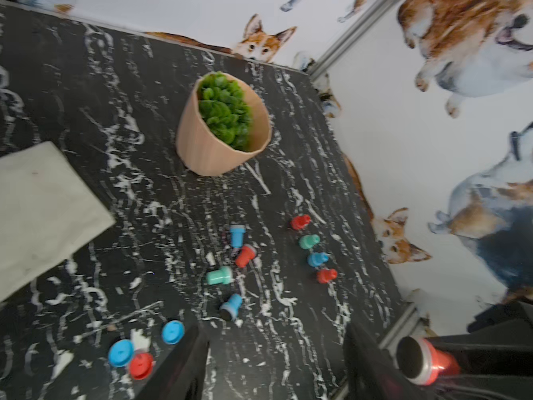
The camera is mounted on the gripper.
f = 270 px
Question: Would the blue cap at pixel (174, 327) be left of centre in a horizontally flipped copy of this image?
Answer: No

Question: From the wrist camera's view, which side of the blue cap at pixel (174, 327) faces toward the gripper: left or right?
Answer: Right

